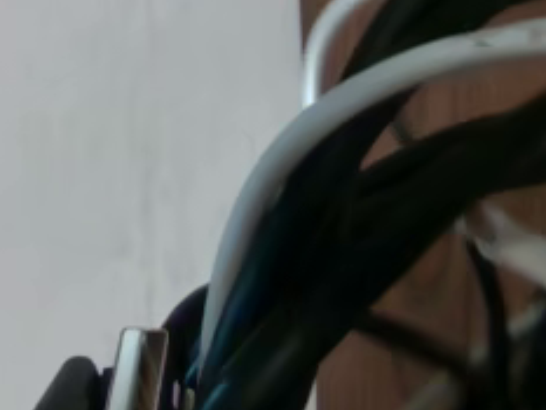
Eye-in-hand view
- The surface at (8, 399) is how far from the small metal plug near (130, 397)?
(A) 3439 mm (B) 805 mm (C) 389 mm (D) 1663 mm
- C
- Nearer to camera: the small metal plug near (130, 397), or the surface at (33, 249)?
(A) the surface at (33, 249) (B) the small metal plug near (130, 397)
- B
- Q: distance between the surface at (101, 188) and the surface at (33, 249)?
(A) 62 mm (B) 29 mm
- A
